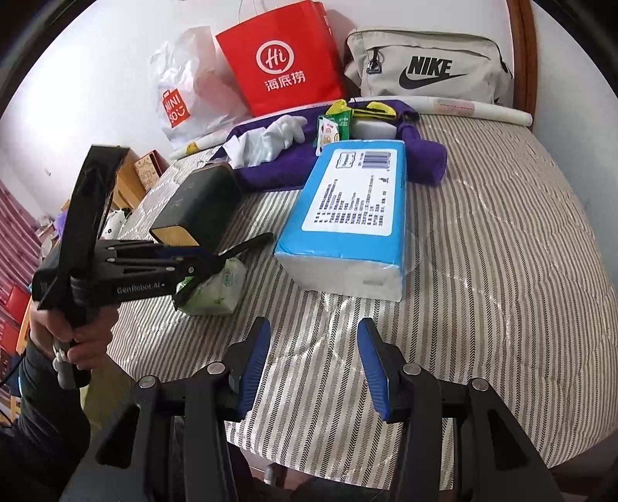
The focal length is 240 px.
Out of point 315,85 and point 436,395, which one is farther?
point 315,85

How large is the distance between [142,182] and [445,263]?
3.787 feet

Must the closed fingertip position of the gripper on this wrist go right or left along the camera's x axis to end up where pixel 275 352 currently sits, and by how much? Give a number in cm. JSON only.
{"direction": "left", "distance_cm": 3.3}

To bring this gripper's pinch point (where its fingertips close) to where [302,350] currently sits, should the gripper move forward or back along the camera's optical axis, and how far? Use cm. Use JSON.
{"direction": "forward", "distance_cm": 5.4}

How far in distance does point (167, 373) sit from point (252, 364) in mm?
191

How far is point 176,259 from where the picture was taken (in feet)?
0.569

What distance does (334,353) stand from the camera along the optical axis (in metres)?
0.175

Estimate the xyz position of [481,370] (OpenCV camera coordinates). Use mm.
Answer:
(126, 81, 132)

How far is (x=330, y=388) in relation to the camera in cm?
16.0

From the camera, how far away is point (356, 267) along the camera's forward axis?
0.153m

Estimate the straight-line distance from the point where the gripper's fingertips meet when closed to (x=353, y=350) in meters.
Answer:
0.061

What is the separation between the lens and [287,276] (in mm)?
226

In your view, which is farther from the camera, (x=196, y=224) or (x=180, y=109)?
(x=180, y=109)

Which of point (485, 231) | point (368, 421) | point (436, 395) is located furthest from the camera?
point (485, 231)

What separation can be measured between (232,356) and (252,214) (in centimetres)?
24.1

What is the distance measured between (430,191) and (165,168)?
3.326 feet

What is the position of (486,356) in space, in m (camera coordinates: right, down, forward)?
(0.132, 0.072, 0.136)

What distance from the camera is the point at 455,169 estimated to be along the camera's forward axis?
25.3 centimetres

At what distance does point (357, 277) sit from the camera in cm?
16.4

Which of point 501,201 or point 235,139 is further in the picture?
point 235,139

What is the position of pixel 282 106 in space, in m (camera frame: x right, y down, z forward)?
(-0.073, -0.369, 0.469)

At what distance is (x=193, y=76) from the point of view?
36.7 cm

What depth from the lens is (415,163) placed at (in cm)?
23.1

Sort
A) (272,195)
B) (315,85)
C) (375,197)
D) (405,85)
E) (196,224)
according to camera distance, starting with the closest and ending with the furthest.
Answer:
(375,197) → (196,224) → (272,195) → (405,85) → (315,85)

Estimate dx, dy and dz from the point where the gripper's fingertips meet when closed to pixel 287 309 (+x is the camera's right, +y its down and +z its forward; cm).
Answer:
(-2.5, 0.5, 7.9)

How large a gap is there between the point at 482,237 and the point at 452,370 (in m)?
0.132

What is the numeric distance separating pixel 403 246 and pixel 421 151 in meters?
0.147
